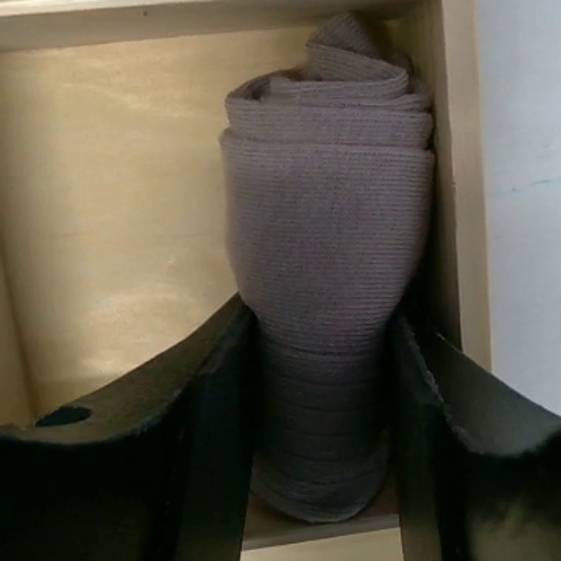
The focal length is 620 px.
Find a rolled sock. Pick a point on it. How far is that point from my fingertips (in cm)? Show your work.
Where the fingertips would meet: at (326, 303), depth ≈ 14.9 cm
Rolled sock: at (330, 195), depth ≈ 11.2 cm
Forward = object depth − fingertip depth = 11.2 − 14.9 = -3.7 cm
Right of the fingertips ≈ 0.2 cm
Down from the fingertips ≈ -2.4 cm
Distance = √(forward² + right² + down²) = √((-3.7)² + 0.2² + (-2.4)²) = 4.4 cm
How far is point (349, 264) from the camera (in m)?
0.12
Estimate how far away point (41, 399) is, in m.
0.16
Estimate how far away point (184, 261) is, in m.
0.16
